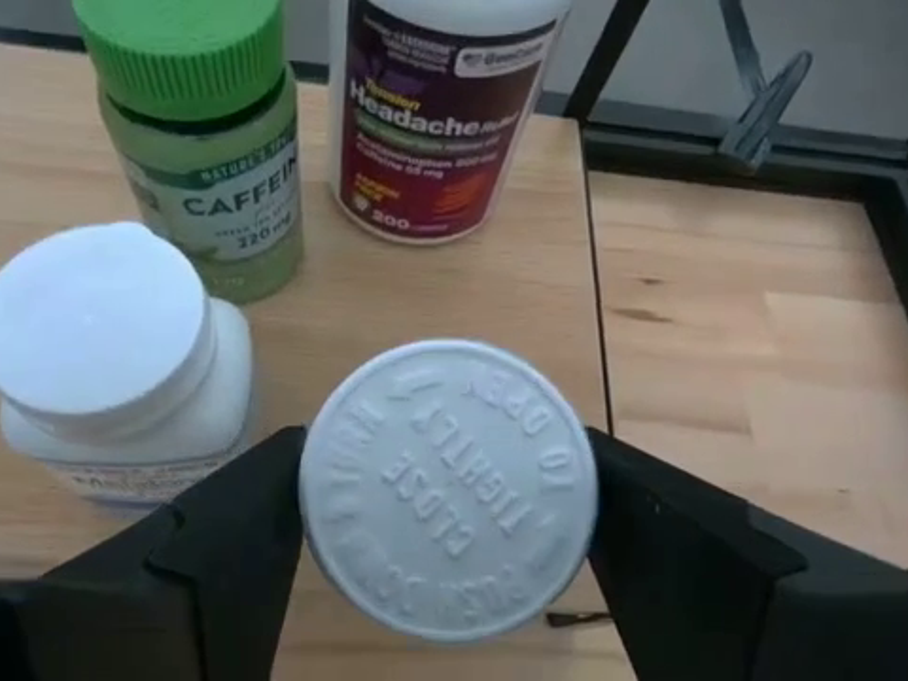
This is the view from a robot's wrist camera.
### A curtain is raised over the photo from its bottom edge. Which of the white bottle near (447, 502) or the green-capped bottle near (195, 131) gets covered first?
the white bottle

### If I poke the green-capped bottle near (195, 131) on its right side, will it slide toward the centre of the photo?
no

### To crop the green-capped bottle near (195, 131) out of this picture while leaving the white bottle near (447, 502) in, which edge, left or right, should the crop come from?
left

